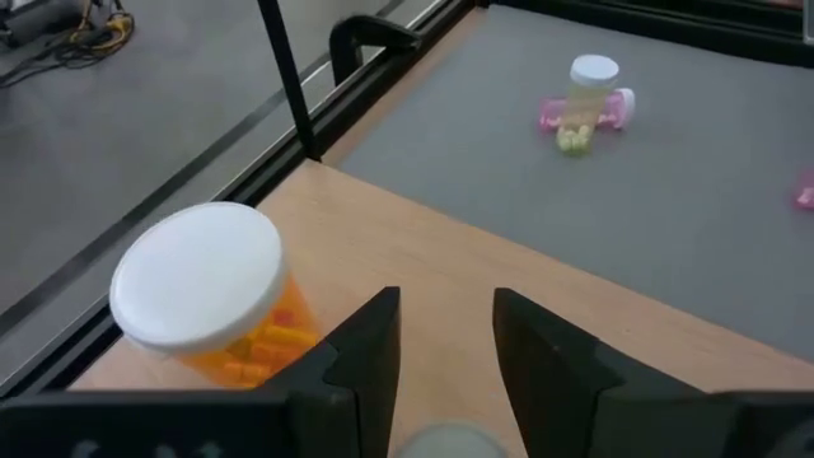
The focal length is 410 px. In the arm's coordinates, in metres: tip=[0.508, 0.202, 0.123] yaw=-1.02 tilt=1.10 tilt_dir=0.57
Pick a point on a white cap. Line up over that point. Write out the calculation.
White cap: pixel (199, 275)
Going straight down, the gripper lands at: (445, 390)
Error right in the picture ≈ -0.066 m
Error up in the picture ≈ 0.004 m
Picture right, in the arm's axes = (cos(yaw), sin(yaw)) = (cos(-1.02), sin(-1.02)) = (0.523, -0.852)
Picture up, in the arm's axes = (-sin(yaw), cos(yaw)) = (0.852, 0.523)
Move = error right * picture right + error up * picture up = -0.066 * (0.523, -0.852) + 0.004 * (0.852, 0.523) = (-0.031, 0.058) m
New position = tip + move = (0.508, 0.202) + (-0.031, 0.058) = (0.477, 0.260) m
Length of the move = sqrt((-0.031)^2 + 0.058^2) = 0.066 m
Lined up already (within 0.02 m)? 0.066 >= 0.02, so no
